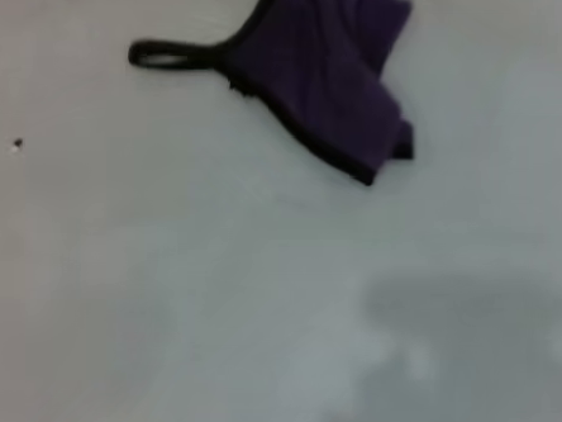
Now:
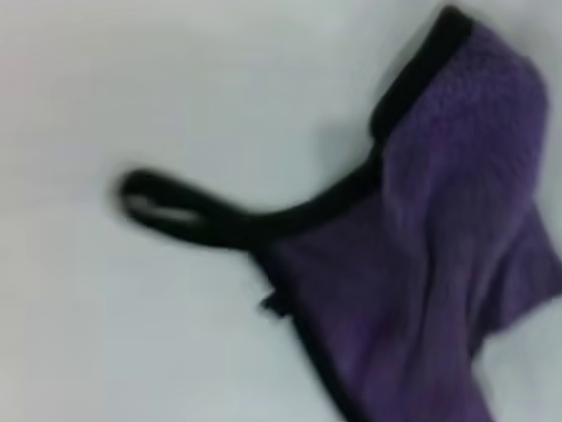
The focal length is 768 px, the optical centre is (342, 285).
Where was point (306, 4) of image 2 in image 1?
out of view
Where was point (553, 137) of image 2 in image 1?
out of view
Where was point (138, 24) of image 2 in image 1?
out of view
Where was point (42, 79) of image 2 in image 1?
out of view
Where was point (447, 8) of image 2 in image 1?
out of view
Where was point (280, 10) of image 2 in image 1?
out of view
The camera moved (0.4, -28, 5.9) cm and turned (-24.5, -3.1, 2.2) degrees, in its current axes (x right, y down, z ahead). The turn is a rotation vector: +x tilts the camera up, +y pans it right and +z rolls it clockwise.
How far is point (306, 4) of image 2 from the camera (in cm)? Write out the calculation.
Match in image 1: out of view, so can't triangulate
Estimated depth: about 22.9 cm
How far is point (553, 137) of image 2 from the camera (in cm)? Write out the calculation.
Match in image 1: out of view, so can't triangulate
Estimated depth: about 24.7 cm
